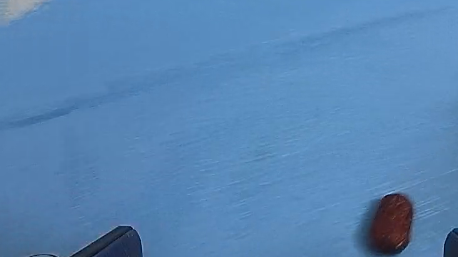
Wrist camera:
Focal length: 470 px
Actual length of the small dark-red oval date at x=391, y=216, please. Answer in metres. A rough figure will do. 0.03 metres
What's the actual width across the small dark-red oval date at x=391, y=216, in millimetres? 20 millimetres
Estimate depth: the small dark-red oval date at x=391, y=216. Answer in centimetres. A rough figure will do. 22 centimetres
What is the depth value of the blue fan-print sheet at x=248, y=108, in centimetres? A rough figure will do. 27 centimetres
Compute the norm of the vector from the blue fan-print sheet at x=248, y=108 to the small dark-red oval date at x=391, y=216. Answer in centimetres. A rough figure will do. 11 centimetres
